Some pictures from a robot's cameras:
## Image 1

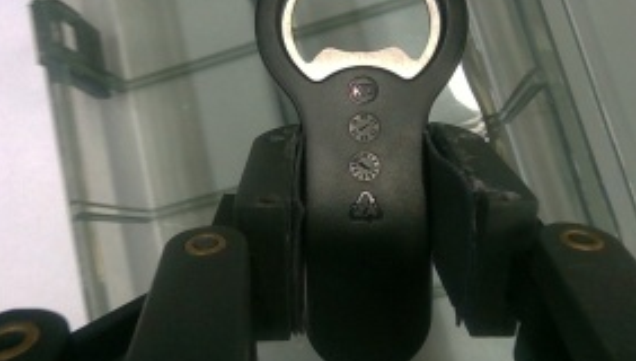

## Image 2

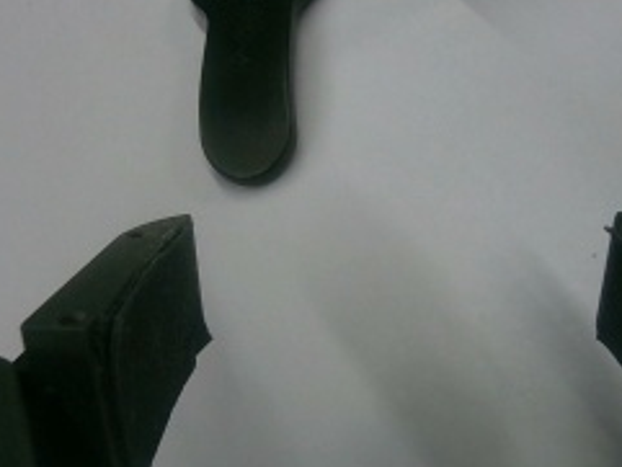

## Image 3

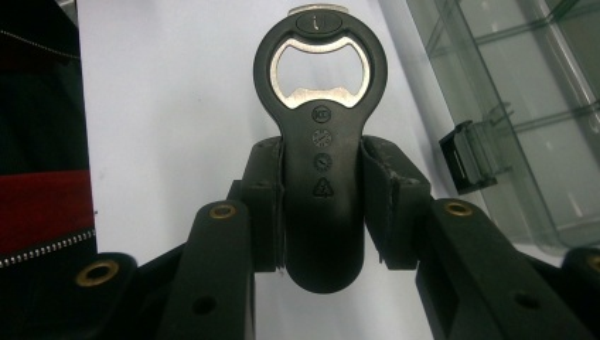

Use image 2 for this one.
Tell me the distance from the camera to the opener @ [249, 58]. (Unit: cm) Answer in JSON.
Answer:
{"estimate_cm": 15.7}
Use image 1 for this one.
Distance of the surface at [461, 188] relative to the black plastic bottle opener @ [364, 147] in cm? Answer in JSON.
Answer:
{"estimate_cm": 1.9}
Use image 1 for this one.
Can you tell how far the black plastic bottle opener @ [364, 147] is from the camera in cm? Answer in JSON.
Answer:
{"estimate_cm": 8.8}
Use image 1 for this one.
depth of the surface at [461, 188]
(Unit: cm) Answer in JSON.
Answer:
{"estimate_cm": 7.7}
